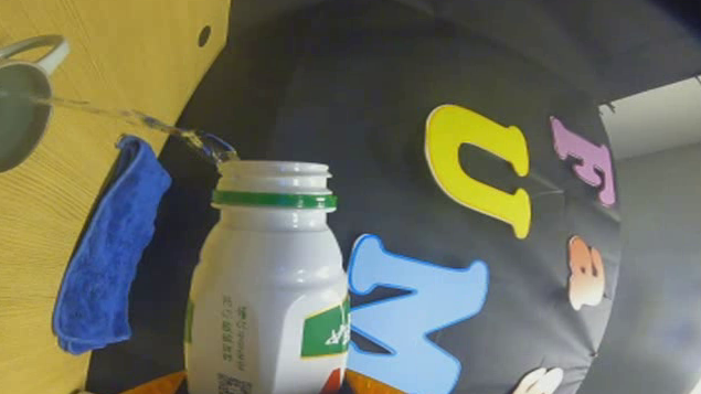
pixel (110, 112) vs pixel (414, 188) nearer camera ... pixel (110, 112)
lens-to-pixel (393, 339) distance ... 0.532 m
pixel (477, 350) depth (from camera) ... 0.578 m
